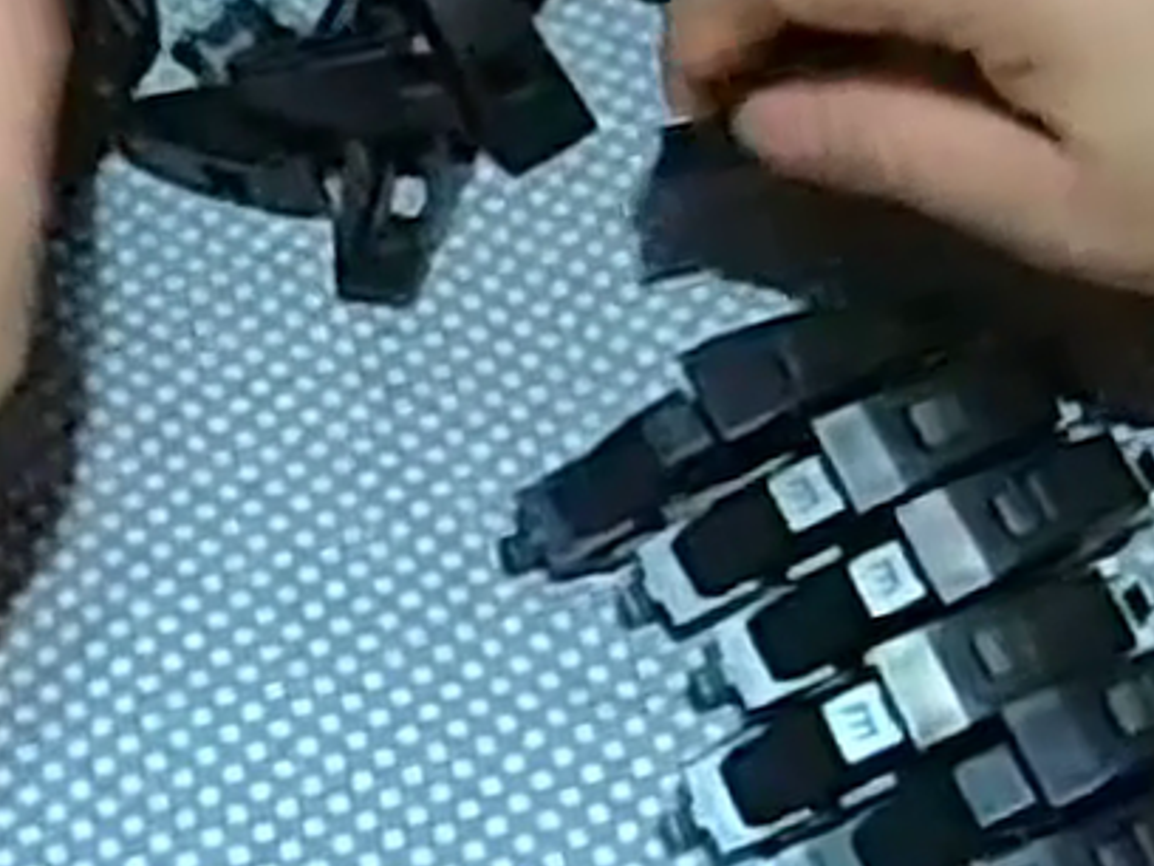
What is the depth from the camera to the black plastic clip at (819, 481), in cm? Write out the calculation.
Opposite edges: (623, 616), (1040, 376)
True size across the view ≈ 7.7 cm
Size in pixels = √((1040 − 623)² + (616 − 376)²) = 481 px
Focal length ≈ 2180 px
Distance = focal length × true size ÷ size in pixels = 2180 × 7.7 ÷ 481 = 34.9 cm
